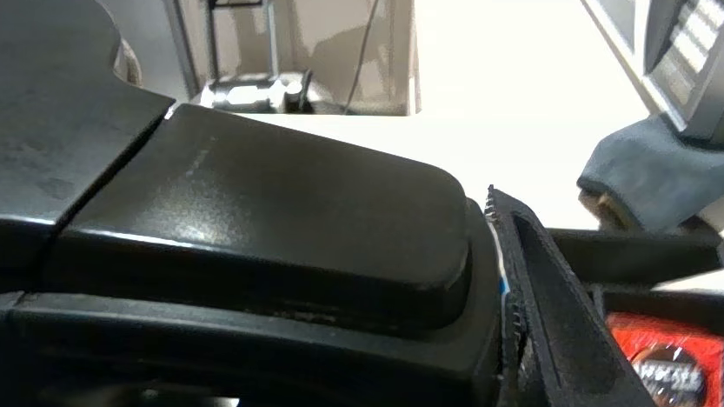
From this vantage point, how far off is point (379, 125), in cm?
57
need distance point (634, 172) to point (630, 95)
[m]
0.19
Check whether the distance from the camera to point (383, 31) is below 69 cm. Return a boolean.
false
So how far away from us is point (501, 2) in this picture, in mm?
776
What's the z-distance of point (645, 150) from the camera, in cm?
48
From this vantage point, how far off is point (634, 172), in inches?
18
